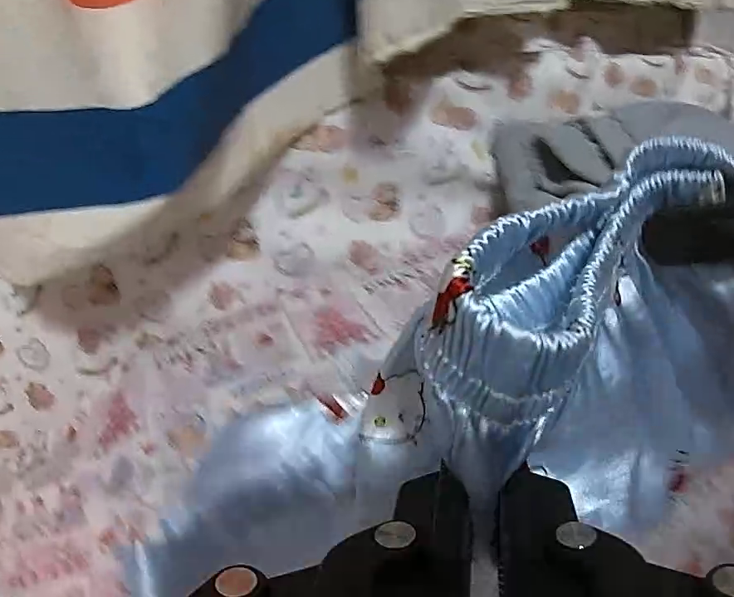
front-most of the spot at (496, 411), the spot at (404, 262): the spot at (496, 411)
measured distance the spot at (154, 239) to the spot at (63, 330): 11.6 centimeters
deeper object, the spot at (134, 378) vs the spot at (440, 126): the spot at (440, 126)
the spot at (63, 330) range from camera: 38.5 centimeters
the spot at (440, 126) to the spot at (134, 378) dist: 33.2 centimeters
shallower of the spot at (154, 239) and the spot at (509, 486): the spot at (509, 486)
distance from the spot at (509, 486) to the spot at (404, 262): 34.4 centimeters
